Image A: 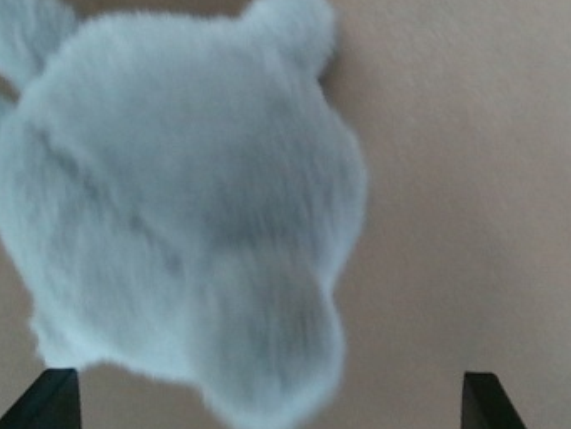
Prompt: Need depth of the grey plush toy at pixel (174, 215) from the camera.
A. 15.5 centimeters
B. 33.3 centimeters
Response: A.

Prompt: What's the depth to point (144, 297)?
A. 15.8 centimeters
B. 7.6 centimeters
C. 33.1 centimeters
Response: A.

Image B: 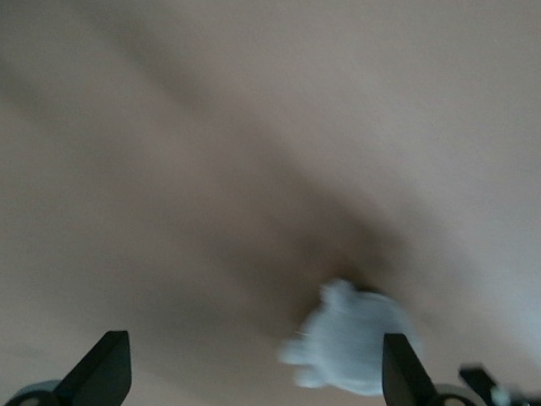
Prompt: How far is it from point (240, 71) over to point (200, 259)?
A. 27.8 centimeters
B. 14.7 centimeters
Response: B.

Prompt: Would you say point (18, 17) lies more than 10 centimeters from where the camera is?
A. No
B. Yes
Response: B.

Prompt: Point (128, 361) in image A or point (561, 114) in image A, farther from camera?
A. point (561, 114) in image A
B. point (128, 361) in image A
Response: A.

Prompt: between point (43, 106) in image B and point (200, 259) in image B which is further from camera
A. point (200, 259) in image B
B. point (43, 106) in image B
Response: A.

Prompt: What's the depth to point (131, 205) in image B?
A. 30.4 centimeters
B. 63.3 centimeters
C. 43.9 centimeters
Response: A.

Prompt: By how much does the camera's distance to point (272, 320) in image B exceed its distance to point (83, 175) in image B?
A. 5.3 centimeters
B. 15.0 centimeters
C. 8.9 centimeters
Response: C.

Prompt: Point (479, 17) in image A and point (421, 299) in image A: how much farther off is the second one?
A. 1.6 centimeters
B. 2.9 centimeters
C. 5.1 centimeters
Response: C.

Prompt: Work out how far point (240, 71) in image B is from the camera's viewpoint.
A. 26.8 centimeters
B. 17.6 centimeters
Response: A.

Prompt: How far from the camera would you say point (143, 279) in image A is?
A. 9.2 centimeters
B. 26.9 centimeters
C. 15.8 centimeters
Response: C.

